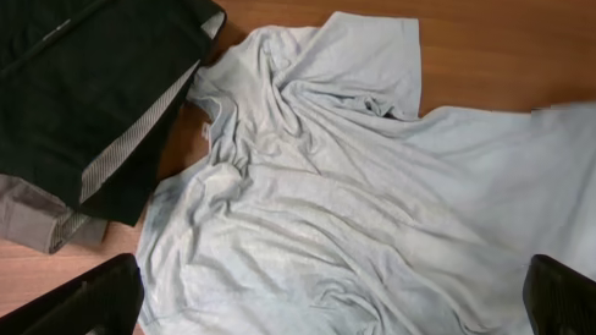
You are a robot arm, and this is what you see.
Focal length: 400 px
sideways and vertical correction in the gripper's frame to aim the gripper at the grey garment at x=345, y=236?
right by 0.4 inches; down by 8.9 inches
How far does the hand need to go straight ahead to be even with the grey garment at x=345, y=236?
10.9 inches
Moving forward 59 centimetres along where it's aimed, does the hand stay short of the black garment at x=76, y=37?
no
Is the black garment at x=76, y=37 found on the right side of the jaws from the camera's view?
no
